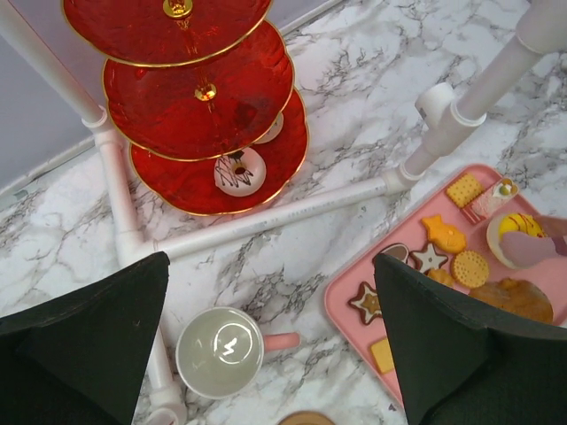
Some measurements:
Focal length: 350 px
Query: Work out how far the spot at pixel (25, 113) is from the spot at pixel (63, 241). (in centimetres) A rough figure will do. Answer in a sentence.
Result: A straight line from the spot at pixel (25, 113) to the spot at pixel (63, 241) would be 16 centimetres long.
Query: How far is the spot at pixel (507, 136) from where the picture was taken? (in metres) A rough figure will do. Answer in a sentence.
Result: In camera coordinates, the spot at pixel (507, 136) has a depth of 0.51 metres.
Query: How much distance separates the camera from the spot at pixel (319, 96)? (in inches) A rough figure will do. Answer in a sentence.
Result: In camera coordinates, the spot at pixel (319, 96) has a depth of 20 inches.
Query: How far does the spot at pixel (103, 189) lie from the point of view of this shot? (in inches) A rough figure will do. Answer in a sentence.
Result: The spot at pixel (103, 189) appears at a camera distance of 19 inches.
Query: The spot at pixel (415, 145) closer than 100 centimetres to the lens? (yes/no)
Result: yes
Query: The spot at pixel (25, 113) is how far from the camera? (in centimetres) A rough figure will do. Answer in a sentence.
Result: From the lens, the spot at pixel (25, 113) is about 41 centimetres away.
